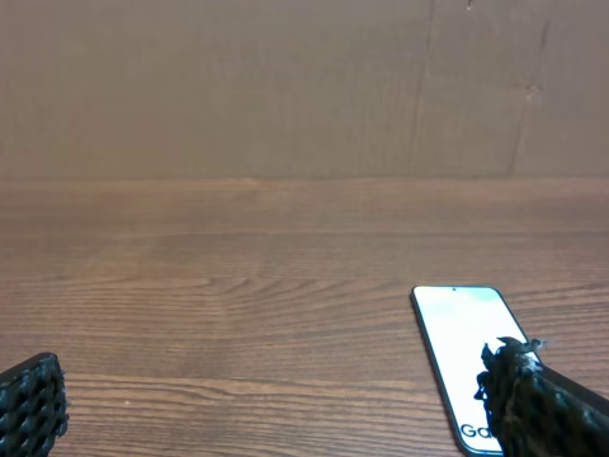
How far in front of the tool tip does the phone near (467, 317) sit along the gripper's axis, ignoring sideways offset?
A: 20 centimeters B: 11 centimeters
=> A
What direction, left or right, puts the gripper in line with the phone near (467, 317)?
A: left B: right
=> B
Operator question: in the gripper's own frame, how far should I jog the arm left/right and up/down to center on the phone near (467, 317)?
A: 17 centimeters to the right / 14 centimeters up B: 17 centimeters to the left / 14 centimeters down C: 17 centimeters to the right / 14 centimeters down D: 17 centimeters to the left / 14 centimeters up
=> C
